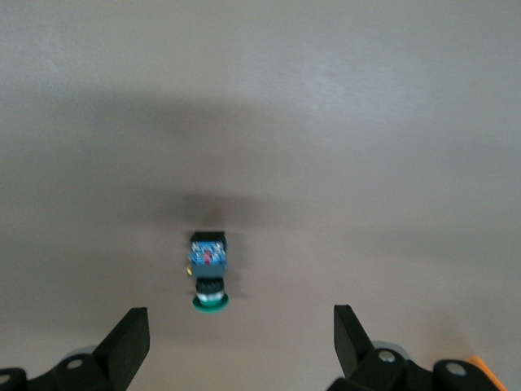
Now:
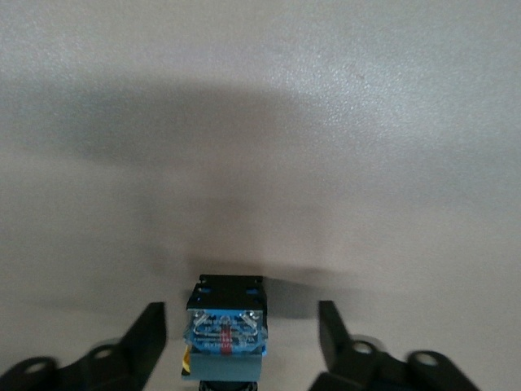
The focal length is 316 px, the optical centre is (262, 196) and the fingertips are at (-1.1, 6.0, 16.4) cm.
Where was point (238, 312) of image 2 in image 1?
[215, 244]
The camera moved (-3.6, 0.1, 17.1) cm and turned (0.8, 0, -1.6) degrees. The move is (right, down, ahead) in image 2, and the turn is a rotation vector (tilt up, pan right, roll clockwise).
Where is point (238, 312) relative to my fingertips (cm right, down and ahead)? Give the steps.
In image 1: (215, 244)
Lens distortion: small
Corrected for the turn = (215, 244) rotated by (-0.8, 0, 1.6) degrees = (214, 247)
Shift in y = 247 − 312 = -65 px
Pixels from centre = 247 − 196 = 51 px
Depth = (focal length × move down − pixels from centre × move ahead) ÷ shift = (316 × 0.1 − 51 × 17.1) ÷ (-65) = (31.6 − 872.1) ÷ (-65) = -840.5 ÷ (-65) = 12.9 cm
Right of the camera = (x − centre x) × depth ÷ focal length = (238 − 262) × 12.9 ÷ 316 = -1.0 cm
Down from the camera = (y − centre y) × depth ÷ focal length = (312 − 196) × 12.9 ÷ 316 = 4.7 cm
Offset = (right, down, depth) − fingertips = (-1.0, 4.7, 12.9) − (-1.1, 6.0, 16.4) = (0.1, -1.3, -3.5) cm
Would the fingertips close on that exact spot? maybe
